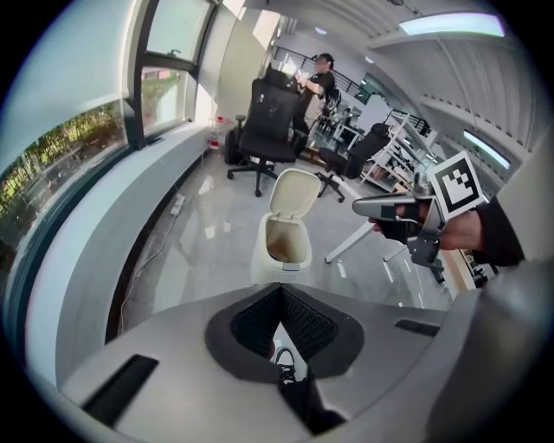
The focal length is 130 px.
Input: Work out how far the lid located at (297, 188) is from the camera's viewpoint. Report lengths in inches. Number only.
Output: 20.8
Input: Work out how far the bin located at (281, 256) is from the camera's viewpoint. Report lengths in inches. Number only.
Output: 30.9
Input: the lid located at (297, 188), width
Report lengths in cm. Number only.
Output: 19.2
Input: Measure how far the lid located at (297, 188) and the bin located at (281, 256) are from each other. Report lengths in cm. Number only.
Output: 44.1
